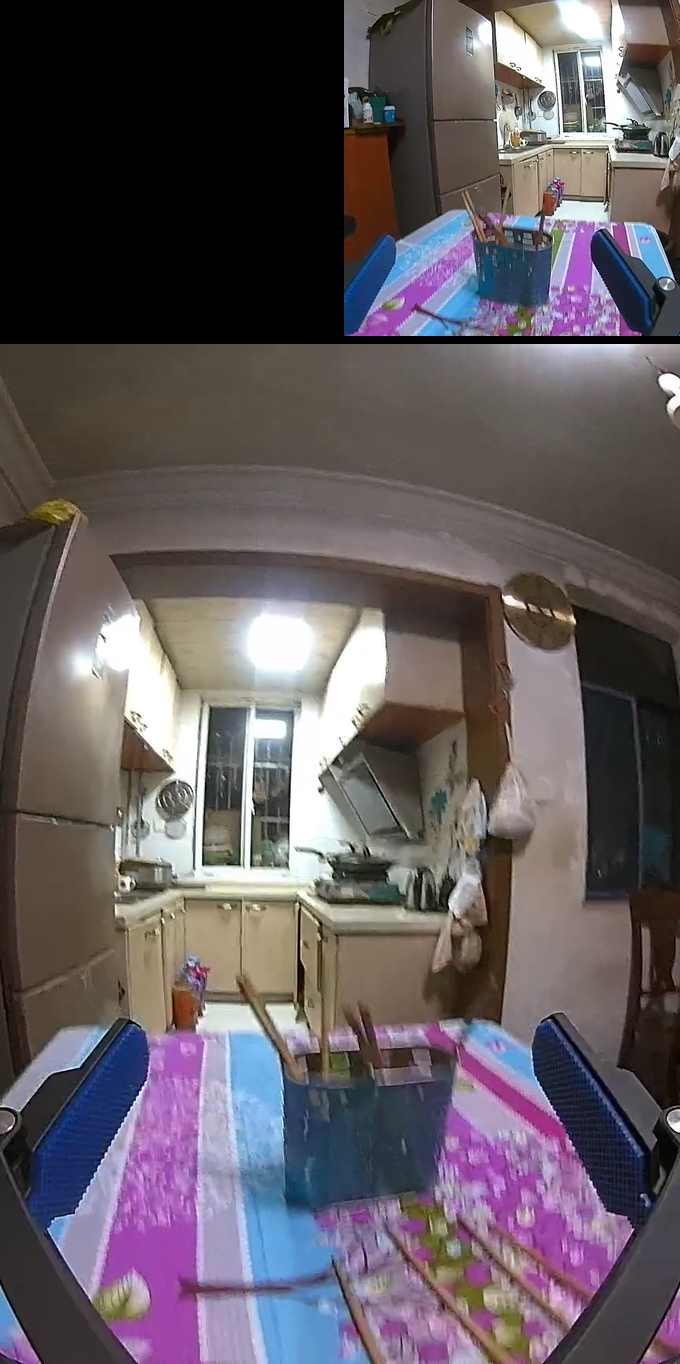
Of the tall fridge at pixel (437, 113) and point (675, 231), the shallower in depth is the tall fridge at pixel (437, 113).
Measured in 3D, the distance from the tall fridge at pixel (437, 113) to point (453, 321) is 0.899 m.
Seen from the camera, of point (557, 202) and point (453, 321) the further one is point (557, 202).
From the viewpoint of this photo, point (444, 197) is 1.117 m away.
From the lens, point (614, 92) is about 3.284 m away.
